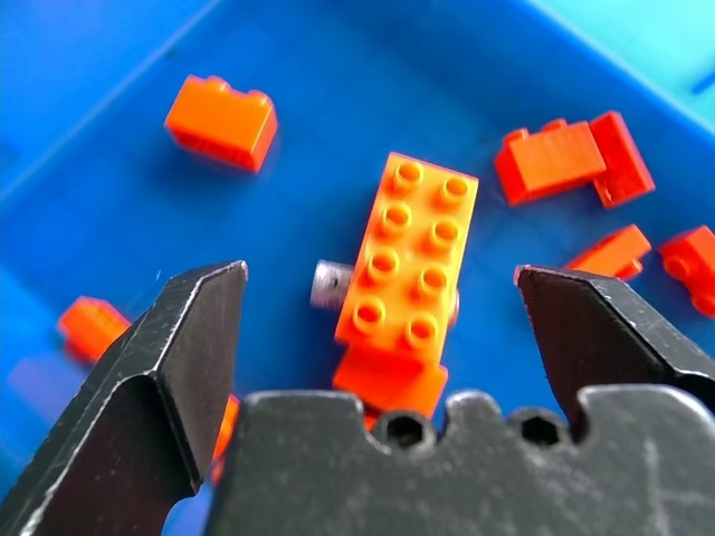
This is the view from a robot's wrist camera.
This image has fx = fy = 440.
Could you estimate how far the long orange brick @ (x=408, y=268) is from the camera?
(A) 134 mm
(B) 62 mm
A
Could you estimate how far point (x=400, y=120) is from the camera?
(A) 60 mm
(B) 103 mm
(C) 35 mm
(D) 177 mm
D
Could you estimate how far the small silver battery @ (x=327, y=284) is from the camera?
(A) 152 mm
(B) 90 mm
A
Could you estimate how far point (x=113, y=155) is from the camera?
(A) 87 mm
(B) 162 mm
B
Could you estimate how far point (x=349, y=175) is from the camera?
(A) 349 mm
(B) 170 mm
B
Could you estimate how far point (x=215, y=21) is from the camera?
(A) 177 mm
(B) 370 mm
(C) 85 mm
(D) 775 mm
A
